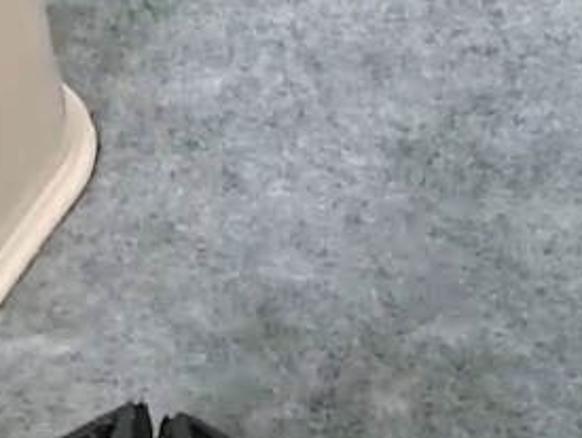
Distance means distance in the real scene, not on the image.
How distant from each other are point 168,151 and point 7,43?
0.058 m

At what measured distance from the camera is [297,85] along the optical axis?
0.203 m

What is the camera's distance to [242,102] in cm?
20.0

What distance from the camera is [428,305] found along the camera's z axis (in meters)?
0.185

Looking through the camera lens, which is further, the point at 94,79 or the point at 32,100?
the point at 94,79

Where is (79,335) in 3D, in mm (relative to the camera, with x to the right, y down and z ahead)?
(-40, 22, 178)

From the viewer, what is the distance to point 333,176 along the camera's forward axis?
0.639ft

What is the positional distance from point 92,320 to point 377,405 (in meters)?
0.056

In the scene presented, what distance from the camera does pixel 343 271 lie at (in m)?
0.187

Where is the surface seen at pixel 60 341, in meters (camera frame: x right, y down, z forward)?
(-0.044, 0.023, 0.178)

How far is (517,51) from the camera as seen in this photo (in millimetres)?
210

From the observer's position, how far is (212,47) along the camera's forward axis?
8.09 inches

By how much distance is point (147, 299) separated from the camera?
0.182 metres

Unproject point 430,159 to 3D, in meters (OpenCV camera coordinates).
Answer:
(0.028, -0.012, 0.198)

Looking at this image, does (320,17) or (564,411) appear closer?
(564,411)

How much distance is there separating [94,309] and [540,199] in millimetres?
91

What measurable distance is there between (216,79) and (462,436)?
8.8 cm

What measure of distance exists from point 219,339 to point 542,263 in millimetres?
65

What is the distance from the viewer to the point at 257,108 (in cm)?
20.0

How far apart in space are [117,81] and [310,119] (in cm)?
4.1

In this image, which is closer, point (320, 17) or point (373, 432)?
point (373, 432)
